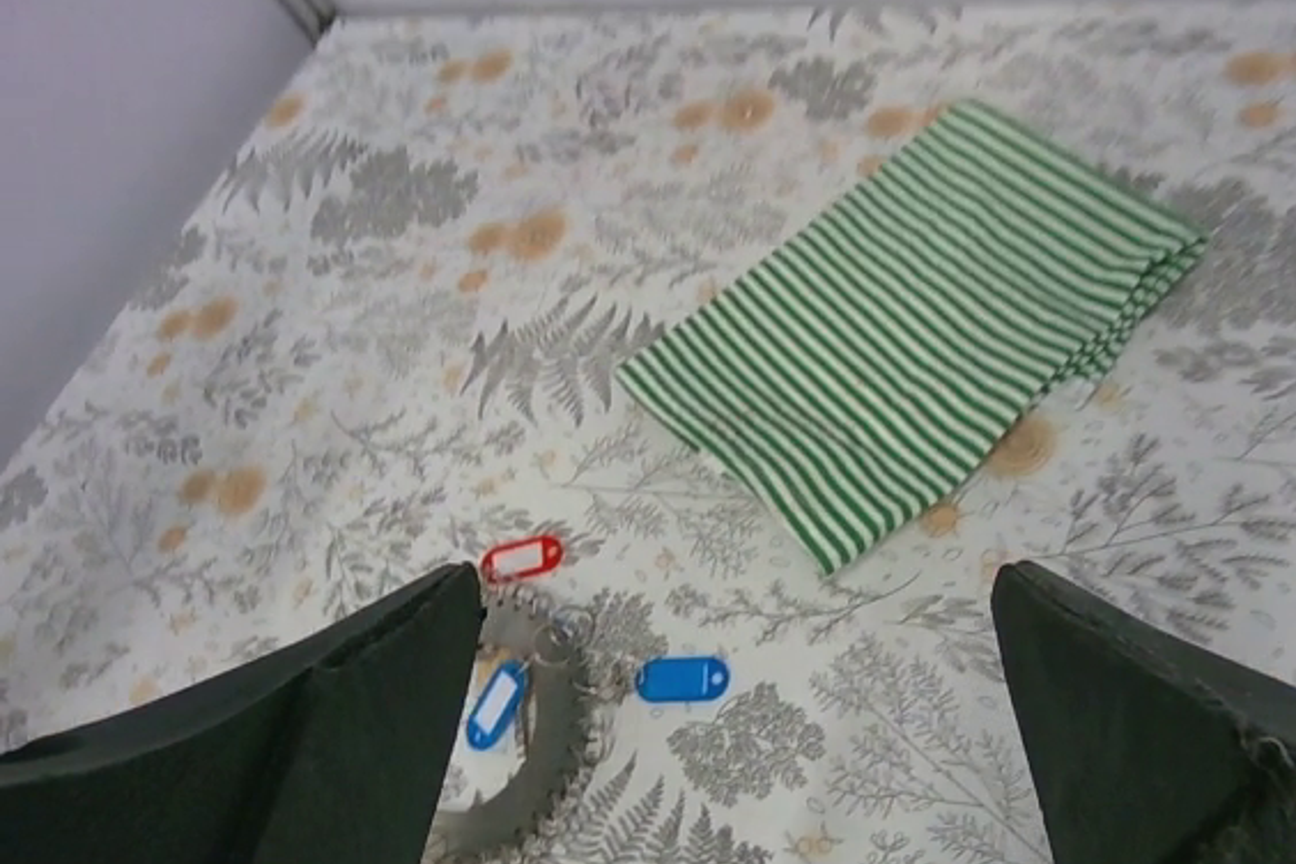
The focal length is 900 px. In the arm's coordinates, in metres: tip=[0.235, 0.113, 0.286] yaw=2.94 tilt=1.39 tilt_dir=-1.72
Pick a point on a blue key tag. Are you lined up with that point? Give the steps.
Blue key tag: at (672, 676)
Going straight down, the gripper lands at: (938, 818)
Error right in the picture ≈ -0.123 m
Error up in the picture ≈ 0.072 m
Picture right, in the arm's axes = (cos(yaw), sin(yaw)) = (cos(2.94), sin(2.94)) = (-0.980, 0.200)
Picture up, in the arm's axes = (-sin(yaw), cos(yaw)) = (-0.200, -0.980)
Move = error right · picture right + error up · picture up = -0.123 · (-0.980, 0.200) + 0.072 · (-0.200, -0.980) = (0.106, -0.095) m
Target = tip + move = (0.235, 0.113) + (0.106, -0.095) = (0.341, 0.018) m
Distance to move = √(0.106² + (-0.095)²) = 0.142 m
Lined up (within 0.02 m)? 0.142 ≥ 0.02, so no
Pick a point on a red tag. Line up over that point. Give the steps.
Red tag: at (522, 559)
Going straight down, the gripper lands at: (938, 818)
Error right in the picture ≈ -0.216 m
Error up in the picture ≈ 0.146 m
Picture right, in the arm's axes = (cos(yaw), sin(yaw)) = (cos(2.94), sin(2.94)) = (-0.980, 0.200)
Picture up, in the arm's axes = (-sin(yaw), cos(yaw)) = (-0.200, -0.980)
Move = error right · picture right + error up · picture up = -0.216 · (-0.980, 0.200) + 0.146 · (-0.200, -0.980) = (0.182, -0.186) m
Target = tip + move = (0.235, 0.113) + (0.182, -0.186) = (0.417, -0.073) m
Distance to move = √(0.182² + (-0.186)²) = 0.260 m
Lined up to begin with (within 0.02 m)? 0.260 ≥ 0.02, so no
